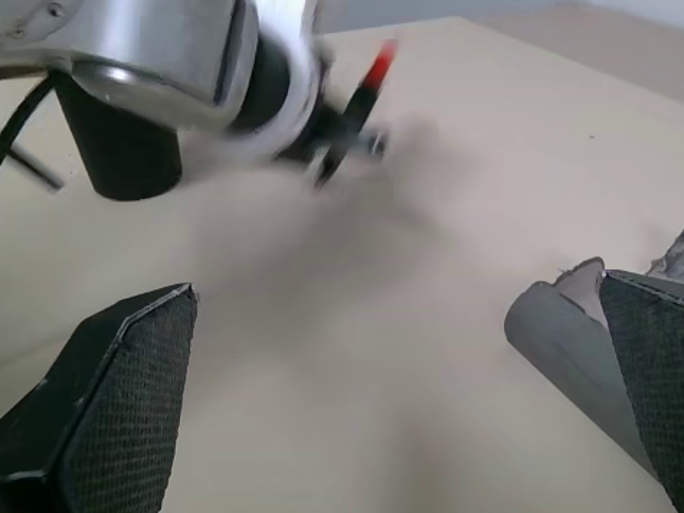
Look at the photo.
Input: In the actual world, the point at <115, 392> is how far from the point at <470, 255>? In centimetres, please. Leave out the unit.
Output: 25.3
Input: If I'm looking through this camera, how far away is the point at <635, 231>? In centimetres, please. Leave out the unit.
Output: 31.5
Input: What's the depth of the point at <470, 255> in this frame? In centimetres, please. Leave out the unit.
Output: 30.1
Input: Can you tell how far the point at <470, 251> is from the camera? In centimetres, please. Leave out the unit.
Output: 30.4
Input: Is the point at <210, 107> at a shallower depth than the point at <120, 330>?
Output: No
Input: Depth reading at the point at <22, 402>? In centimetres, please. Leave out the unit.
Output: 6.3
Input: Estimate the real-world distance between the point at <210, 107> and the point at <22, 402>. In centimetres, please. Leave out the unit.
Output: 15.2
